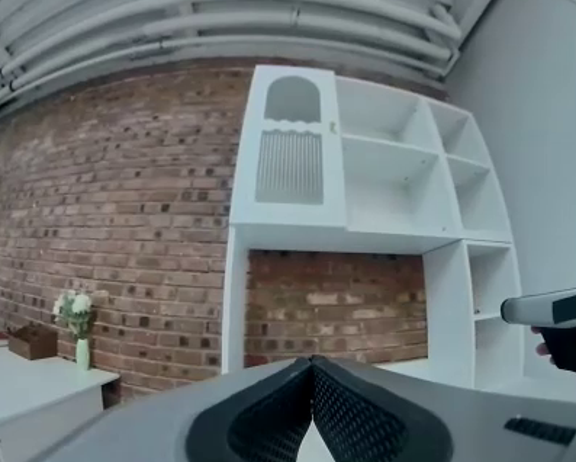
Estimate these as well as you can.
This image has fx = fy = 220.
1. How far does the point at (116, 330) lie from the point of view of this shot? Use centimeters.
70
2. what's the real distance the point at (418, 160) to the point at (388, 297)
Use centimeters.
54
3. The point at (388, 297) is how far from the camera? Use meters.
0.80
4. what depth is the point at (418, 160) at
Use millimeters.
715
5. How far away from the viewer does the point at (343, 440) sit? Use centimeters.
7
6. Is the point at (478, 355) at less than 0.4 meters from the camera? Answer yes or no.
No.
